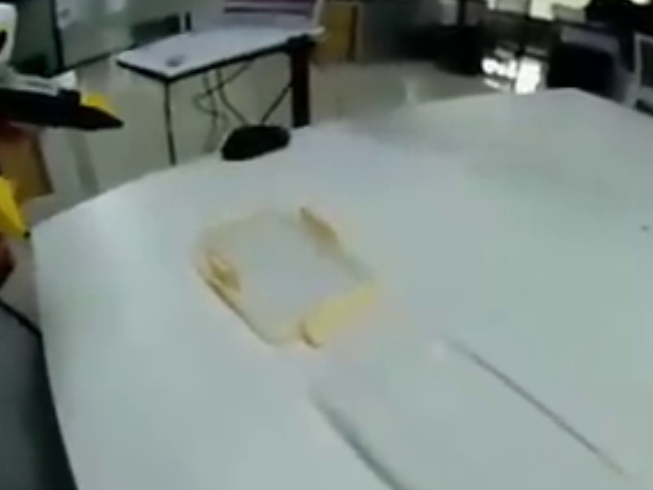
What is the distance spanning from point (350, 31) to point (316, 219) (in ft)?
15.598

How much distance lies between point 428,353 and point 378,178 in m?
0.298

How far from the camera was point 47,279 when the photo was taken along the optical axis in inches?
18.13

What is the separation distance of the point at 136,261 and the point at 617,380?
43.7 cm

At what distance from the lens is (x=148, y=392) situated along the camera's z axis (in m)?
0.315

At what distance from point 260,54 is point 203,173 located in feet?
0.701

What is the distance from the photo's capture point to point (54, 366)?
34.7 cm

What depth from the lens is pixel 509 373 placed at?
30.0cm

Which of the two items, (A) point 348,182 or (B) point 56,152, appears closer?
(A) point 348,182

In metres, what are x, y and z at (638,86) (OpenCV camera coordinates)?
(1.472, -0.889, 2.000)

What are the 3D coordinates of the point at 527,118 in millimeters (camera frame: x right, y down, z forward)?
(347, -243, 812)

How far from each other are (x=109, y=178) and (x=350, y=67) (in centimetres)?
326.5

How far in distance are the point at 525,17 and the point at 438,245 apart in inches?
192.60

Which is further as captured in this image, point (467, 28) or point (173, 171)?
point (467, 28)

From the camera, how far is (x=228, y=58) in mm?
674

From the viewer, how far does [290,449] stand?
26.6 centimetres

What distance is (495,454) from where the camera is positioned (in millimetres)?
247

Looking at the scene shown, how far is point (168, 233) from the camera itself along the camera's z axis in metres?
0.502

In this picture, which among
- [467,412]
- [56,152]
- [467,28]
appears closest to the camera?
[467,412]

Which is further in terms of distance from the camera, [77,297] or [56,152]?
[56,152]

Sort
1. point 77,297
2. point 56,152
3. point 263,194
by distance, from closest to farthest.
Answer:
point 77,297 → point 263,194 → point 56,152

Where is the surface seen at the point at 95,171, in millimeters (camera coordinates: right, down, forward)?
(-1106, -394, 2131)

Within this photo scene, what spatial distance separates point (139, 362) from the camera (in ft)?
1.117
